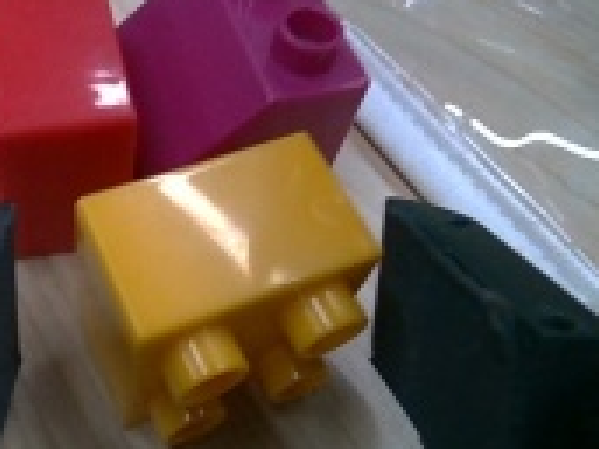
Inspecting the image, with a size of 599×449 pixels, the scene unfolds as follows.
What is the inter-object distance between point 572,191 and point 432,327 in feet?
0.240

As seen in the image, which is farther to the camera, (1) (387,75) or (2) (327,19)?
(1) (387,75)

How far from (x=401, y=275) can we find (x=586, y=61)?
9.7 cm

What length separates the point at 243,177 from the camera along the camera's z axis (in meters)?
0.094

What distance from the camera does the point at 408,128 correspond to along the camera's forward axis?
140 millimetres

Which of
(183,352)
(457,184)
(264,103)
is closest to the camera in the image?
(183,352)

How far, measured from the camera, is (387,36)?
0.517 feet

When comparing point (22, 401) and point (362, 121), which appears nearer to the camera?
point (22, 401)

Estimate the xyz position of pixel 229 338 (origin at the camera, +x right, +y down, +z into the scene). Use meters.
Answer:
(-0.008, 0.013, 0.087)

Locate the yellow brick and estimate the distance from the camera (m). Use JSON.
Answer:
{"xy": [229, 268], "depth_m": 0.087}

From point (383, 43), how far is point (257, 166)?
0.070 m

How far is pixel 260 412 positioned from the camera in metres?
0.111

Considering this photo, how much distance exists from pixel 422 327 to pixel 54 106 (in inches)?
2.01

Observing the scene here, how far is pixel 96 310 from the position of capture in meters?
0.087

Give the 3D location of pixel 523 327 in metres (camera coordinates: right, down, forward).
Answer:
(0.019, 0.009, 0.071)

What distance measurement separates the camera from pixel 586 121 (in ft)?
0.518

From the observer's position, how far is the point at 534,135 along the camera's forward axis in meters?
0.153

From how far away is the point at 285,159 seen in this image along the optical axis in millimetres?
97

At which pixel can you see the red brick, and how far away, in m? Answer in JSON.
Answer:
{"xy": [43, 99], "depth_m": 0.093}
